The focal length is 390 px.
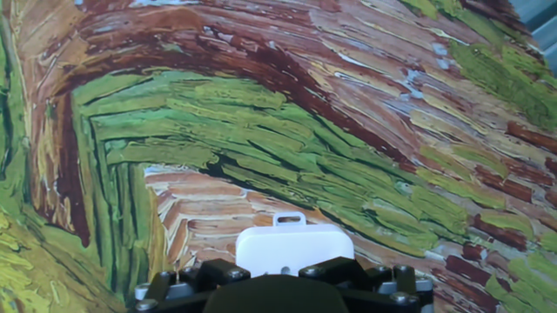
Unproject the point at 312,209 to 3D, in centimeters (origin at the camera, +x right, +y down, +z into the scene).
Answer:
(2.1, 3.2, 26.0)

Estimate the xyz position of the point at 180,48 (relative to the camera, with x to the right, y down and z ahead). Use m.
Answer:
(-0.066, -0.074, 0.244)

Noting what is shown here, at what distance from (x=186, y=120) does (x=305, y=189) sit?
3.60 inches

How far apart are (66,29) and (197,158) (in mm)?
115

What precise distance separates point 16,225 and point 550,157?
36.7 centimetres

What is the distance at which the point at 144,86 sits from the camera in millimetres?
243

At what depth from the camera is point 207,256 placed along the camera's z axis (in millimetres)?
255

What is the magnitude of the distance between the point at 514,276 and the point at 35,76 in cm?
35.3

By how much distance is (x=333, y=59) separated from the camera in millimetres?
254

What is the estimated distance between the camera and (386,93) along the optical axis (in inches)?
10.20

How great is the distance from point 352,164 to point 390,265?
7.6cm

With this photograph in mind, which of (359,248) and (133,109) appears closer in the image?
(133,109)

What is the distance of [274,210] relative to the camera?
257 mm

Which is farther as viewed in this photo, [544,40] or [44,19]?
[544,40]

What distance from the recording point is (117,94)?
24.2 centimetres

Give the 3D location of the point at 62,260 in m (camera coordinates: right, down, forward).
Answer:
(-0.143, 0.063, 0.246)

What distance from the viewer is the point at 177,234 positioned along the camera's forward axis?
252 mm

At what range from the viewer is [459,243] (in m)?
0.271

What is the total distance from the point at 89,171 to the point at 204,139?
0.076 m

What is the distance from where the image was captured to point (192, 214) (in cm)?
25.2

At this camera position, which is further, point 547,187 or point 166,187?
point 547,187
